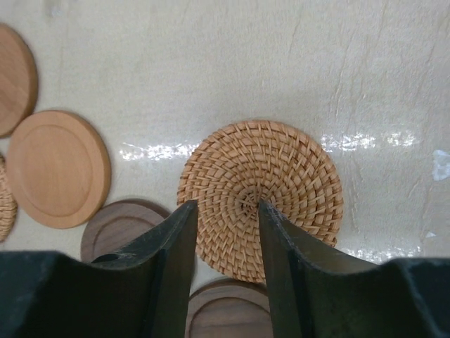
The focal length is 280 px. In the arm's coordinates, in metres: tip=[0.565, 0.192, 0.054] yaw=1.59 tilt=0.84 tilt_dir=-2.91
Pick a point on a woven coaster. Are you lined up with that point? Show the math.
Woven coaster: pixel (250, 161)
Spot straight below the gripper: (240, 198)
Gap right in the image ≈ 0.006 m
Gap up in the image ≈ 0.024 m
Image right, in the arm's axes = (cos(yaw), sin(yaw)) = (cos(1.59), sin(1.59)) = (-0.019, 1.000)
Image up, in the arm's axes = (-sin(yaw), cos(yaw)) = (-1.000, -0.019)
Move = gap right × image right + gap up × image up = 0.006 × (-0.019, 1.000) + 0.024 × (-1.000, -0.019) = (-0.024, 0.006) m
Target = tip + move = (0.565, 0.192) + (-0.024, 0.006) = (0.541, 0.198) m
Distance to move = √((-0.024)² + 0.006²) = 0.025 m
Lined up (within 0.02 m)? 0.025 ≥ 0.02, so no
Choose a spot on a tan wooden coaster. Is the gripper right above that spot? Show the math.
Tan wooden coaster: pixel (58, 167)
Spot straight below the gripper: (240, 198)
Gap right in the image ≈ -0.139 m
Gap up in the image ≈ 0.019 m
Image right, in the arm's axes = (cos(yaw), sin(yaw)) = (cos(1.59), sin(1.59)) = (-0.019, 1.000)
Image up, in the arm's axes = (-sin(yaw), cos(yaw)) = (-1.000, -0.019)
Move = gap right × image right + gap up × image up = -0.139 × (-0.019, 1.000) + 0.019 × (-1.000, -0.019) = (-0.016, -0.139) m
Target = tip + move = (0.565, 0.192) + (-0.016, -0.139) = (0.549, 0.053) m
Distance to move = √((-0.016)² + (-0.139)²) = 0.140 m
Lined up (within 0.02 m)? 0.140 ≥ 0.02, so no
